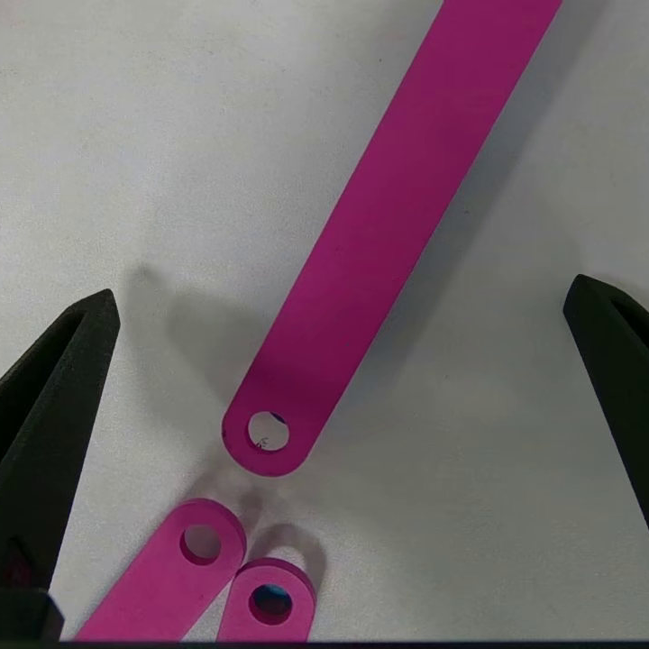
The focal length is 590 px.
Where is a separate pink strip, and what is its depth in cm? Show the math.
Position in the image: (249, 625)
Endpoints: (227, 599), (314, 601)
Size in the image = sqrt((314 - 227)^2 + (601 - 599)^2) = 87 px
Real size: about 1.9 cm
Distance from the camera = focal length * real size / size in the image = 590 * 1.9 / 87 = 12.9 cm
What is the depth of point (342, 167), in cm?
13.1
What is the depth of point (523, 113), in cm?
12.6
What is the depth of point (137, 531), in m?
0.144
